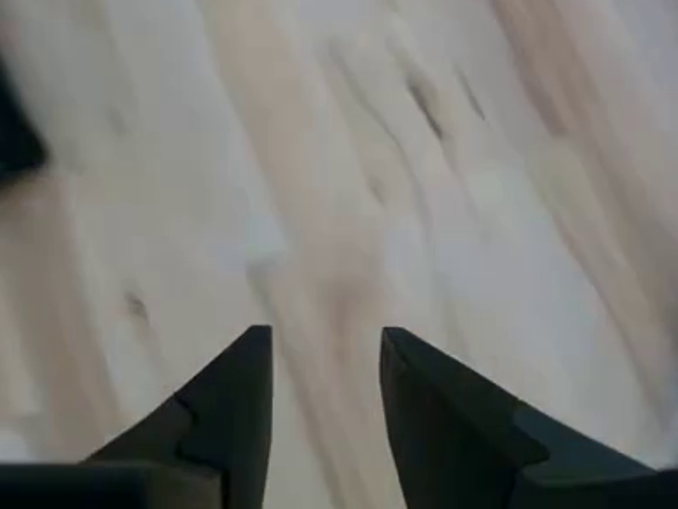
Query: Point (343, 389) and point (165, 448): which one is nearer to the camera?
Result: point (165, 448)
Query: In the actual world, point (35, 457) is how far from point (343, 389) (centimeters)? No need to be exact.
Result: 14 cm
Query: More than 10 cm between the camera and point (348, 317)? (yes/no)
Result: yes
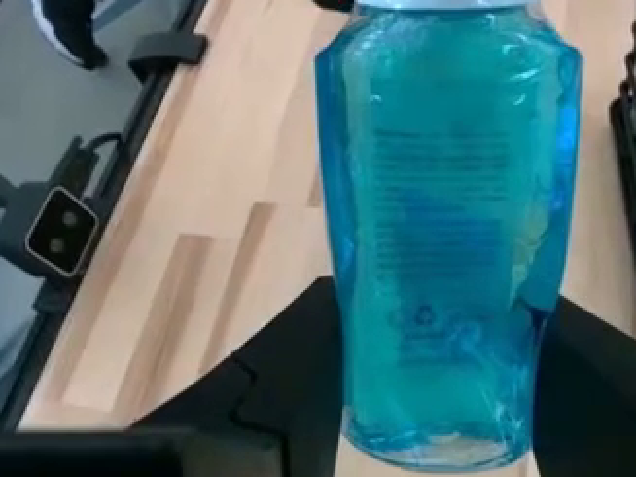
Query: Point (226, 10) and point (605, 14): which one is nearer to the camera?
Result: point (605, 14)
Query: In the actual world, point (605, 14) is how far from point (444, 67) (centimeters)? No need to be exact.
Result: 38 cm
Query: More than 5 cm between the camera and point (347, 166)? (yes/no)
Result: yes
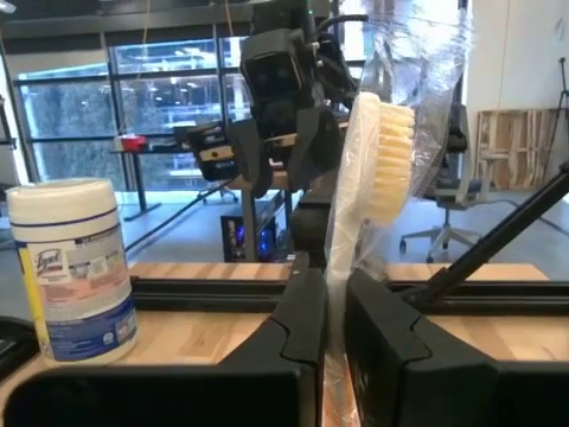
Query: Point (93, 115) and point (364, 140): which one is nearer to the camera?
Result: point (364, 140)
Query: In the actual world, point (89, 65) is how far from point (104, 95) (centimeters)? No need to be exact.
Result: 38 cm
Query: More than 10 cm between the camera and point (279, 115)? (yes/no)
Result: yes
